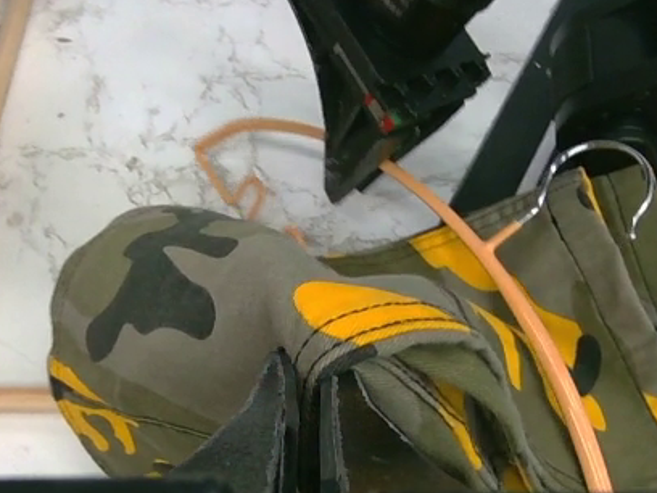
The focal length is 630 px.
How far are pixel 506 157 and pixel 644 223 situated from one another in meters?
0.166

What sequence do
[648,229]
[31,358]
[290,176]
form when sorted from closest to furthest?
[648,229]
[31,358]
[290,176]

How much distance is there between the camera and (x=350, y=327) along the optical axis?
127 millimetres

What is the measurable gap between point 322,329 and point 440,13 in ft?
0.671

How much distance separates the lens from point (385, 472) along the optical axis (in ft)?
0.254

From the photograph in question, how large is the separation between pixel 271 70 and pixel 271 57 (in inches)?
0.51

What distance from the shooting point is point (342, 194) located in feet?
1.218

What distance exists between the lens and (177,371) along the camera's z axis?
0.177 m

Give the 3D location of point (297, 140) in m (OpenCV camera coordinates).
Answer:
(-0.024, -0.079, 0.485)

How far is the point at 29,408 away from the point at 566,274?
1.066ft

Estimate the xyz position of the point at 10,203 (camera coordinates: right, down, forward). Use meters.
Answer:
(-0.242, -0.032, 0.477)

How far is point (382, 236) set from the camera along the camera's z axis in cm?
44.4

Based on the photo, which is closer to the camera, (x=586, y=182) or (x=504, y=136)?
(x=586, y=182)

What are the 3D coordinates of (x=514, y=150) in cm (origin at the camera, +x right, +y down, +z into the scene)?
(13.7, -7.0, 47.4)

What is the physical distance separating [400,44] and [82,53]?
345mm

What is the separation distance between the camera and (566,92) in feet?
1.126

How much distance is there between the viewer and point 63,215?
0.469m

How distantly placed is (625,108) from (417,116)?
108 mm

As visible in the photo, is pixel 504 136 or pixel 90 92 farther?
pixel 90 92

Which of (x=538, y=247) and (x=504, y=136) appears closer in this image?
(x=538, y=247)

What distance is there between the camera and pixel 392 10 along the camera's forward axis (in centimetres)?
29.1

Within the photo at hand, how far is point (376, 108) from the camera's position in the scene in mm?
297

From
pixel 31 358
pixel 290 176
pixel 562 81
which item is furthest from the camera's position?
pixel 290 176
